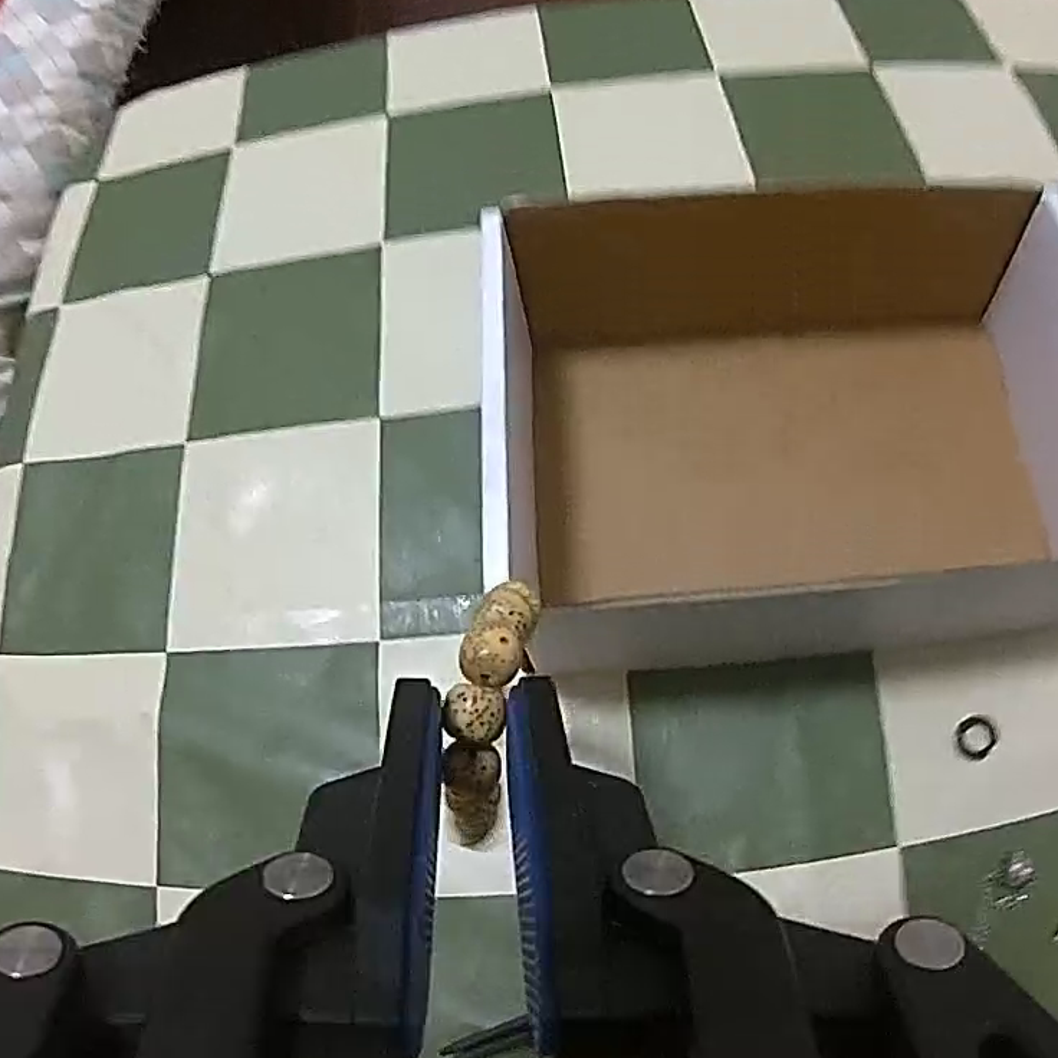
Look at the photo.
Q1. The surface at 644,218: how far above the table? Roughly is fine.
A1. Its height is 6 cm.

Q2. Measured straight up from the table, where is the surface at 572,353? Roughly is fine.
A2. Its height is 0 cm.

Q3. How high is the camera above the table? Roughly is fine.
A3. The camera is at 26 cm.

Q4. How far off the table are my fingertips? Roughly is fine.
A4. The drop is 13 cm.

